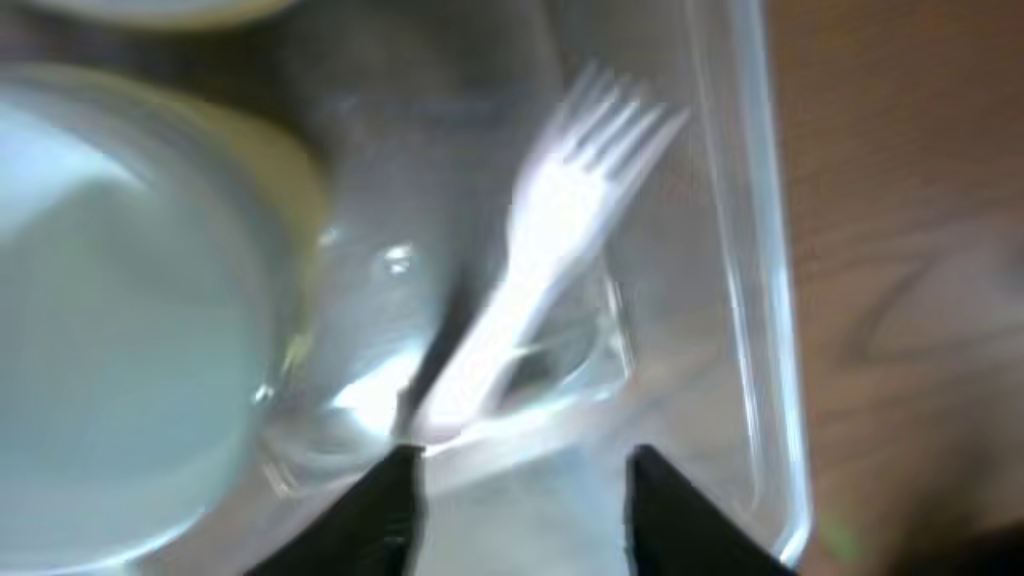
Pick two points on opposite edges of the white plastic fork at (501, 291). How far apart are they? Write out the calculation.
Real span ≈ 15.9 cm
Opposite edges: (414, 420), (635, 94)
Span in the image = √((635 − 414)² + (420 − 94)²) = 394 px
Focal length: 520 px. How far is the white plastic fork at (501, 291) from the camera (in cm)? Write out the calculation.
Depth = focal length × real span ÷ span in the image = 520 × 15.9 ÷ 394 = 21.0 cm
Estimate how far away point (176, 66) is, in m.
0.167
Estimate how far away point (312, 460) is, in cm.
22.0
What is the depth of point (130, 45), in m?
0.164
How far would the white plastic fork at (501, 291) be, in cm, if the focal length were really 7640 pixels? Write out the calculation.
Depth = focal length × real span ÷ span in the image = 7640 × 15.9 ÷ 394 = 308.3 cm
